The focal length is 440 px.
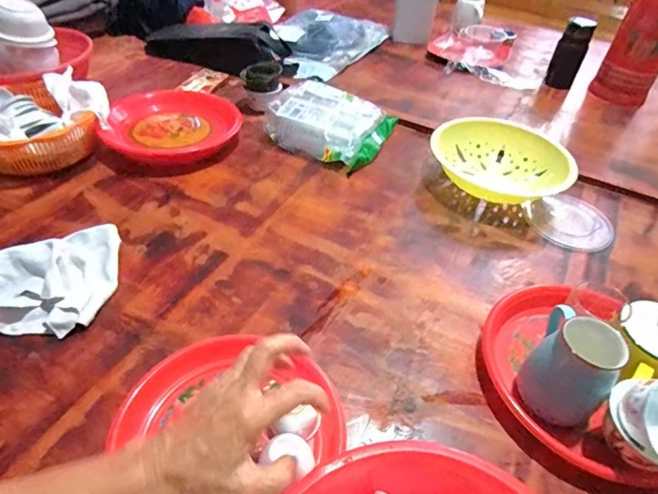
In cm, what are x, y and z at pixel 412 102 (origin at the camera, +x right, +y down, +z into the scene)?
(19.2, -33.1, 102.2)

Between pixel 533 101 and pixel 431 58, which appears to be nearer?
pixel 533 101

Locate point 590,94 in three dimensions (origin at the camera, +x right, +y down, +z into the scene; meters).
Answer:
(0.665, -0.387, 1.128)

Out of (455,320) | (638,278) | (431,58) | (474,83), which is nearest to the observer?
(455,320)

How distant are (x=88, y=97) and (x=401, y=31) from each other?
0.913 meters

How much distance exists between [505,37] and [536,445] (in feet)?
3.851

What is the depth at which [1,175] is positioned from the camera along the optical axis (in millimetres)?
752

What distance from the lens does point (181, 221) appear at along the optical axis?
0.708 m

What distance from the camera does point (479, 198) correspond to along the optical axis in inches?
31.34

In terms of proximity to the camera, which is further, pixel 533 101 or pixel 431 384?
pixel 533 101

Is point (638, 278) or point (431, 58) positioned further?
point (431, 58)

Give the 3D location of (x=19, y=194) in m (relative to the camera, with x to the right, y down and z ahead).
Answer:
(-0.511, -0.087, 0.734)

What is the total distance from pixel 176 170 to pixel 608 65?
104.2 cm

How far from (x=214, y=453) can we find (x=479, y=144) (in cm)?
78.7

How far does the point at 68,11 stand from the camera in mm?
1137

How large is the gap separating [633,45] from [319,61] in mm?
736

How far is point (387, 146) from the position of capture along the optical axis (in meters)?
0.906

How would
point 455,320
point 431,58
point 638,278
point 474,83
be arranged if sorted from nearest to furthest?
point 455,320 < point 638,278 < point 474,83 < point 431,58

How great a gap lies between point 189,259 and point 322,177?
291mm

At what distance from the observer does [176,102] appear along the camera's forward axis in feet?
3.052

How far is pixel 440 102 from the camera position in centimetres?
104.1

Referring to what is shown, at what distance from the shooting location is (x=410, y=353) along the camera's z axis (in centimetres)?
55.6

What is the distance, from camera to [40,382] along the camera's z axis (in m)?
0.501
